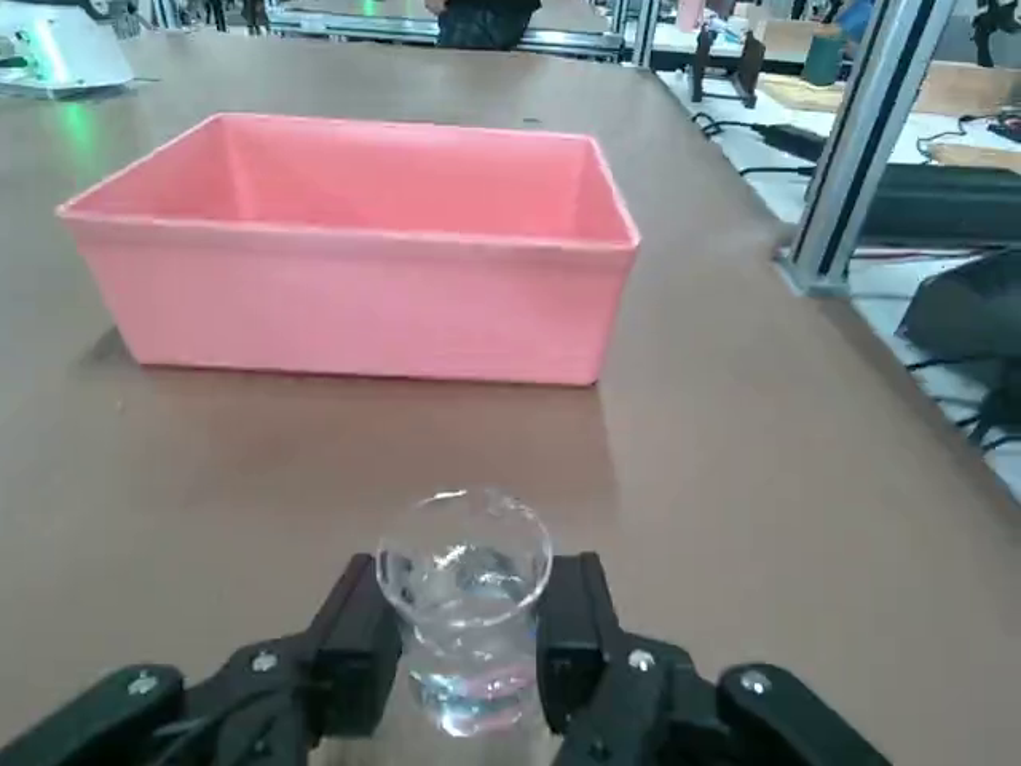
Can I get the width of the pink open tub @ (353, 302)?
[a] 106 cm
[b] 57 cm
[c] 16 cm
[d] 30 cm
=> [d]
